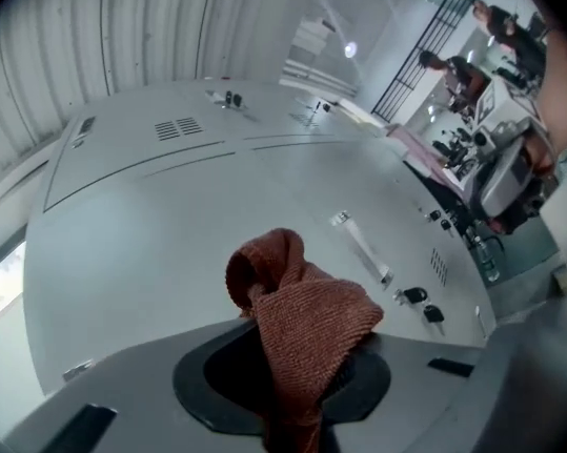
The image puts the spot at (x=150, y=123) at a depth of 0.19 m.
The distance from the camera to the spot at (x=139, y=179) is 0.13 m.
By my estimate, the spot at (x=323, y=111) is 0.49 m from the camera.
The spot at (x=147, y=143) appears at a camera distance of 0.17 m.
